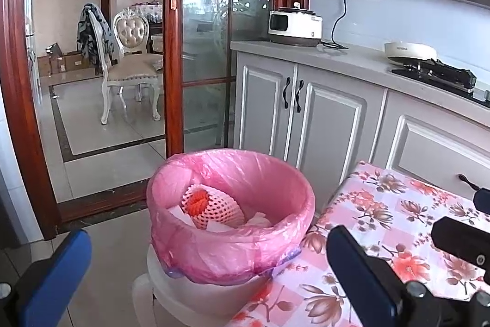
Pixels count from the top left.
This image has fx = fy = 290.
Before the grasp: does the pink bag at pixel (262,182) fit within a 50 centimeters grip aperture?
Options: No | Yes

Yes

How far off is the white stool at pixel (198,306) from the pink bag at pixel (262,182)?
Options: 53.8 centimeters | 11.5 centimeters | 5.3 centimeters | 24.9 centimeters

24.9 centimeters

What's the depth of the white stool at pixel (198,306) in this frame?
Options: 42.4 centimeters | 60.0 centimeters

42.4 centimeters

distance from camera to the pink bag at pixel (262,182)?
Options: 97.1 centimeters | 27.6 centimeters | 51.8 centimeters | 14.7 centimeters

51.8 centimeters

